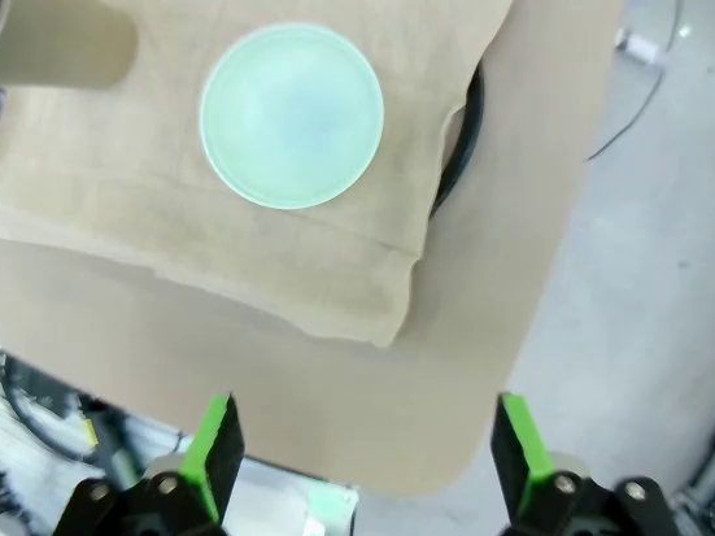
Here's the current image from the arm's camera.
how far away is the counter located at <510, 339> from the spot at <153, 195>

around 11.8 in

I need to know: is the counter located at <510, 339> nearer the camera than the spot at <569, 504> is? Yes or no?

no

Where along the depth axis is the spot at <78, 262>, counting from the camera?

around 14.6 in

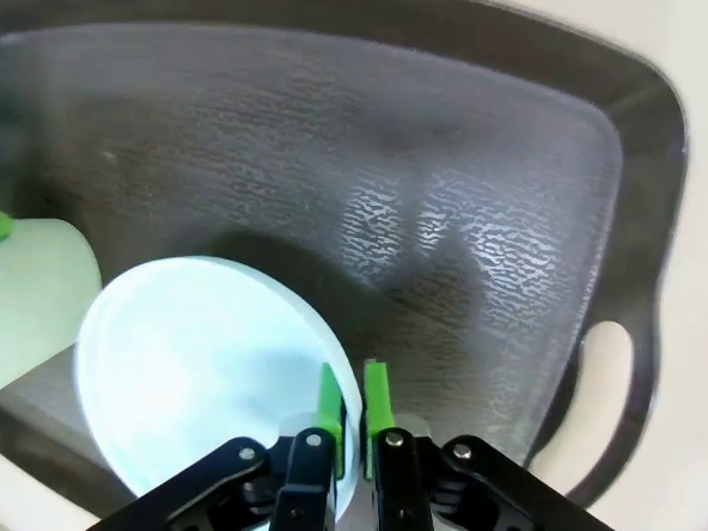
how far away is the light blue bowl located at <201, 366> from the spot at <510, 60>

around 6.6 in

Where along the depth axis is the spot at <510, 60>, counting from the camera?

around 5.7 in

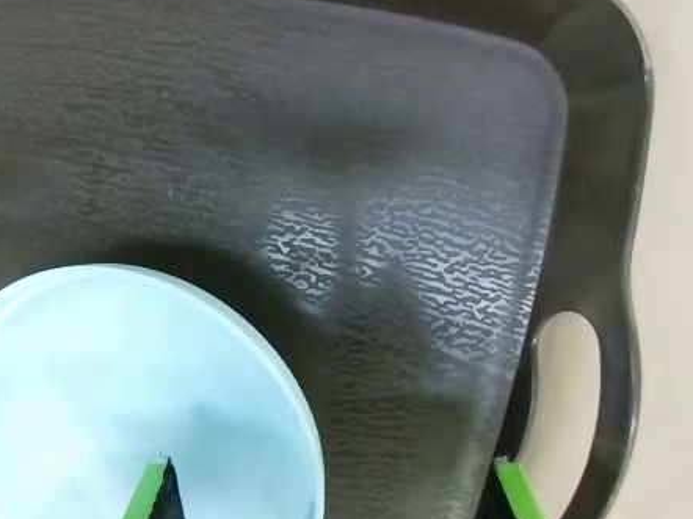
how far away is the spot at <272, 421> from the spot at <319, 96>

around 4.0 in

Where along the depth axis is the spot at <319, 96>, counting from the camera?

around 7.0 in

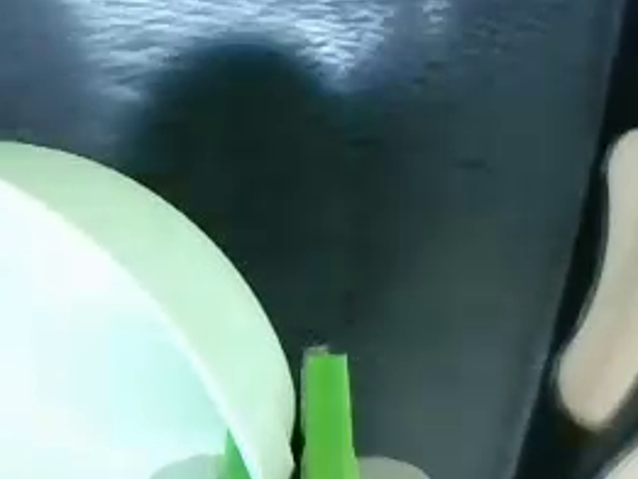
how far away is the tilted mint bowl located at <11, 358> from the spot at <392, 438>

around 5.6 in

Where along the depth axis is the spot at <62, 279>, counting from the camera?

around 5.8 in

